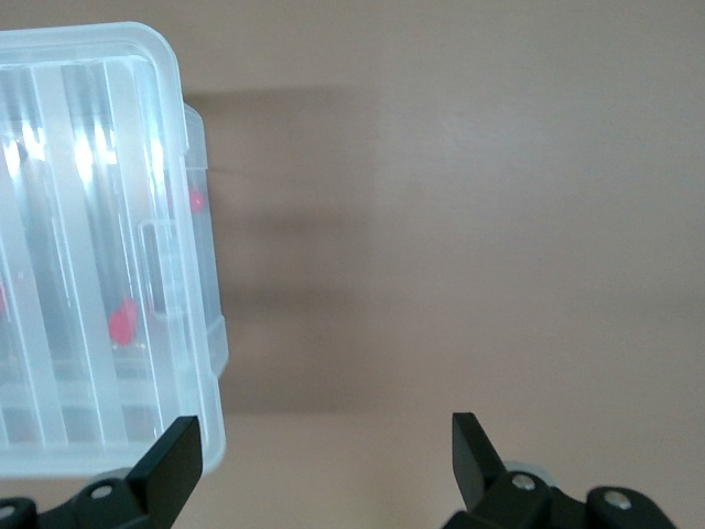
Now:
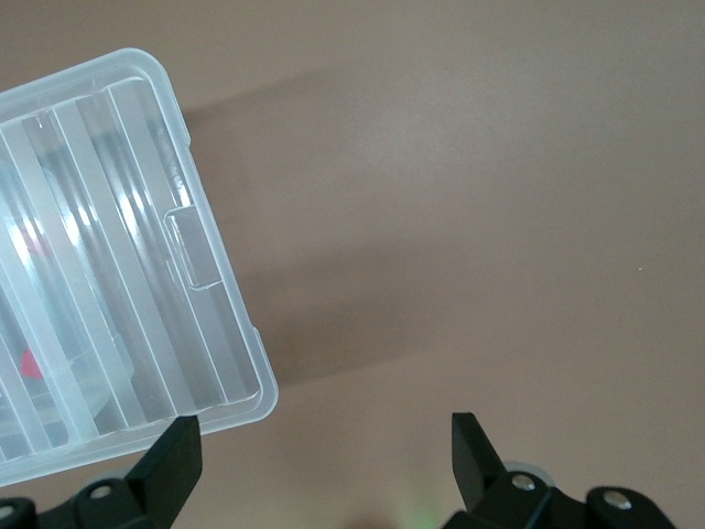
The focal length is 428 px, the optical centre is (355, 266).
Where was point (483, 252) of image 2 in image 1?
[649, 330]
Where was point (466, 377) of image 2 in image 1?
[586, 453]
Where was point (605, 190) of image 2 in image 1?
out of view
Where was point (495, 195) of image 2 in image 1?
[684, 274]
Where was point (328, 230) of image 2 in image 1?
[492, 265]
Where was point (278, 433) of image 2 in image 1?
[364, 464]
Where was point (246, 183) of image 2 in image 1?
[417, 189]
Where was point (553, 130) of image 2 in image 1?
out of view
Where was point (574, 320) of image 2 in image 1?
out of view
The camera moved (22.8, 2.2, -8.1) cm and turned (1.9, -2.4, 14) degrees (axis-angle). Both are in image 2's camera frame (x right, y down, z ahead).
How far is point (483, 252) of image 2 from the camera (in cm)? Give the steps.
Same point in image 1: (649, 330)
Lens distortion: small
With the camera's turn undone = (649, 330) rotated by (-1.9, 2.4, -14) degrees = (686, 269)
Disparity in x = 686 − 483 = 203 px
Pixels from centre = 686 − 355 = 331 px
Depth = (focal length × move right − pixels from centre × move ahead) ÷ disparity = (428 × 22.8 − 331 × (-8.1)) ÷ 203 = (9758.4 − (-2681.1)) ÷ 203 = 12439.5 ÷ 203 = 61.3 cm
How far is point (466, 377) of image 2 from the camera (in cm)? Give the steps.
Same point in image 1: (586, 453)
Lens distortion: small
With the camera's turn undone = (586, 453) rotated by (-1.9, 2.4, -14) degrees = (655, 409)
Disparity in x = 655 − 466 = 189 px
Pixels from centre = 655 − 355 = 300 px
Depth = (focal length × move right − pixels from centre × move ahead) ÷ disparity = (428 × 22.8 − 300 × (-8.1)) ÷ 189 = (9758.4 − (-2430)) ÷ 189 = 12188.4 ÷ 189 = 64.5 cm
